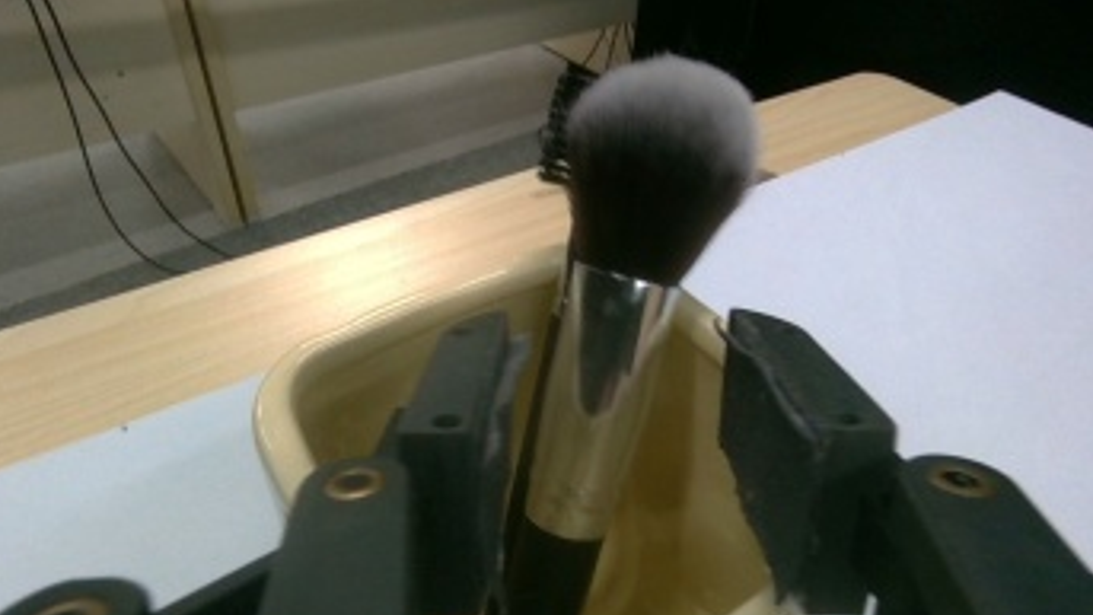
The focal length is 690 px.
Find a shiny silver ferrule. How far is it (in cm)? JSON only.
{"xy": [613, 307], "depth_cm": 9.9}
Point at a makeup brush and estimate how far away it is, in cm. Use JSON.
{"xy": [661, 132], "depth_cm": 11.1}
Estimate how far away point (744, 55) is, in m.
1.395
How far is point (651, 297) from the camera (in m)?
0.099
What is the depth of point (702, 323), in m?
0.121
